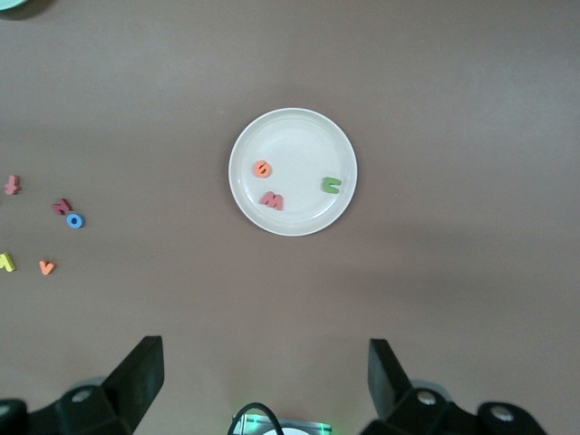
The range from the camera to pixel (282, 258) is 60.5 cm.
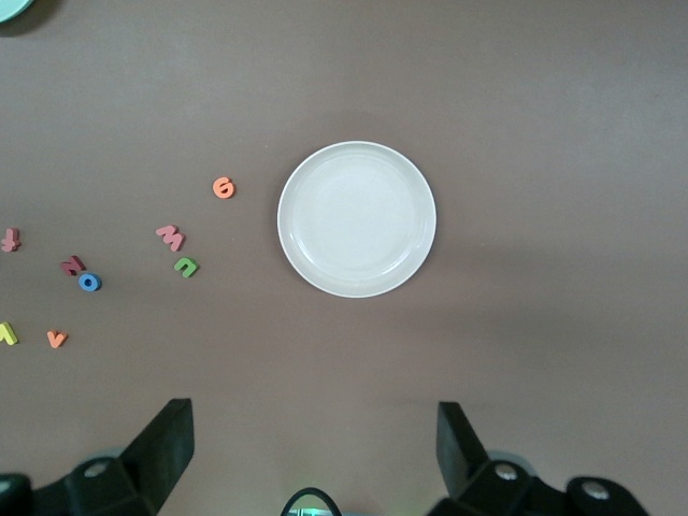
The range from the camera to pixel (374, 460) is 64.6 cm.
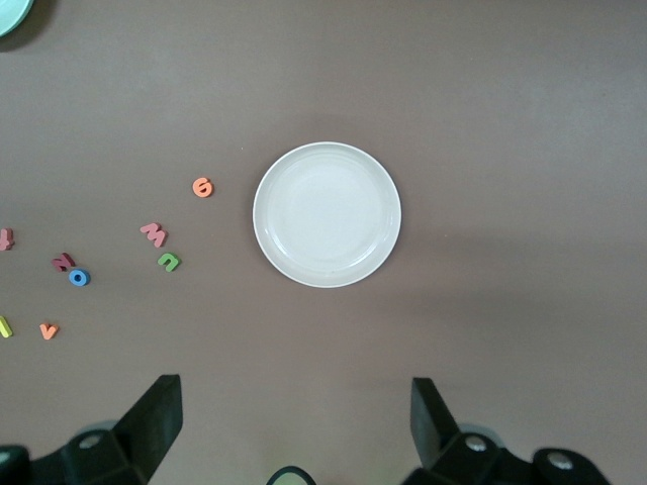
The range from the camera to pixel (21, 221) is 55.9 cm.
